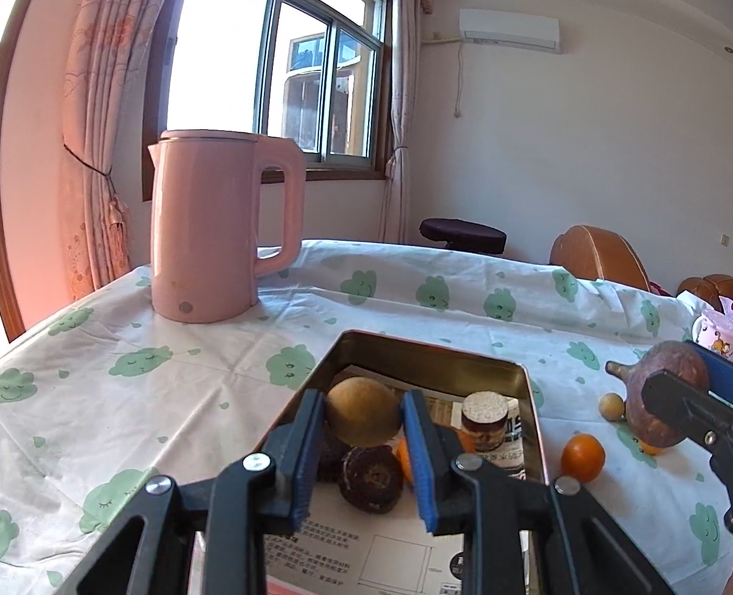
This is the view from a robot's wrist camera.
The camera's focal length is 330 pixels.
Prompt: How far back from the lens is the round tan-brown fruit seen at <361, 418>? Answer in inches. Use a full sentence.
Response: From the lens, the round tan-brown fruit seen at <361, 418> is about 4.3 inches away.

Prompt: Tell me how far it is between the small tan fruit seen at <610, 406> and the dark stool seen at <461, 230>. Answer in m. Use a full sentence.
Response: The actual distance between the small tan fruit seen at <610, 406> and the dark stool seen at <461, 230> is close to 1.949 meters.

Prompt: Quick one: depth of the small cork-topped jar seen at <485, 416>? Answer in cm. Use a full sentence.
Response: The depth of the small cork-topped jar seen at <485, 416> is 19.7 centimeters.

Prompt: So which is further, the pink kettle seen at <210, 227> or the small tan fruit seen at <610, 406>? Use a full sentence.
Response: Out of the pink kettle seen at <210, 227> and the small tan fruit seen at <610, 406>, the one further from the camera is the pink kettle.

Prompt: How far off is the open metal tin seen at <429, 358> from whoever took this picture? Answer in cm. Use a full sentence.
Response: The camera is separated from the open metal tin seen at <429, 358> by 25.6 centimeters.

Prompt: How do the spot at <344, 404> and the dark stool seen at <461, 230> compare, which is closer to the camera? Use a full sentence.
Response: Looking at the spot at <344, 404> and the dark stool seen at <461, 230>, the camera sits closer to the spot at <344, 404>.

